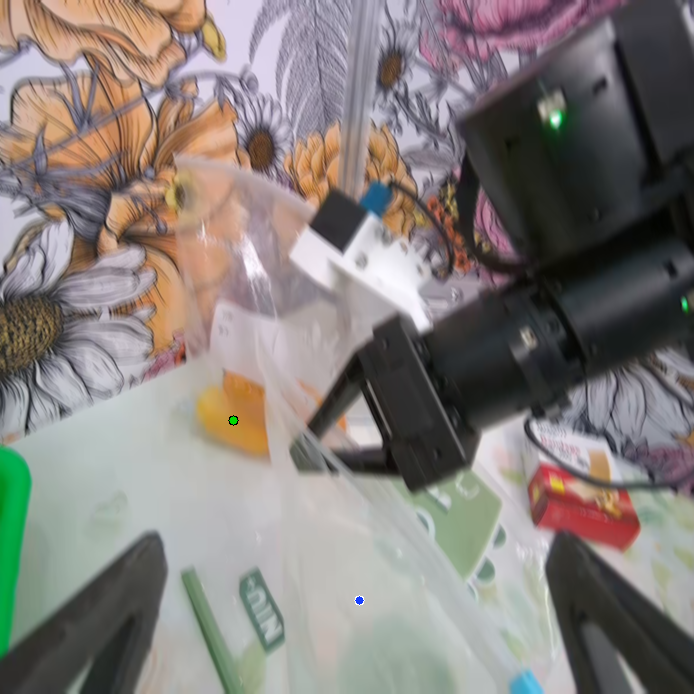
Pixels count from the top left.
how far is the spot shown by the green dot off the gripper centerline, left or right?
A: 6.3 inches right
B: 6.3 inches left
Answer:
B
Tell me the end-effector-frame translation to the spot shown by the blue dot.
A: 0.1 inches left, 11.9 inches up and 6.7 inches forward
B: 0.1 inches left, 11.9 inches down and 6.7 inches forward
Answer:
B
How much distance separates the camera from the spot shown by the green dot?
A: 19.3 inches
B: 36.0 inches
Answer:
A
